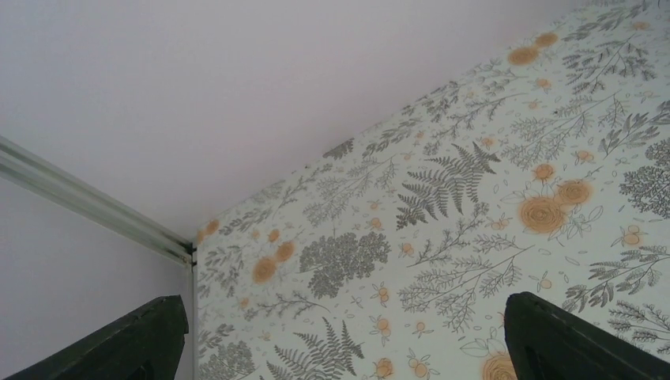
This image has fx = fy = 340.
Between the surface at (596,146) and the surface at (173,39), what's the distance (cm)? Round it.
50 cm
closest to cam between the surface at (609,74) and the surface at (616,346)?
the surface at (616,346)
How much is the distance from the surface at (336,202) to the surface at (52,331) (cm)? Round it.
37 cm
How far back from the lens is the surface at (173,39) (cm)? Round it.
38 cm
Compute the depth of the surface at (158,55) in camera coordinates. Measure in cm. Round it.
39 cm
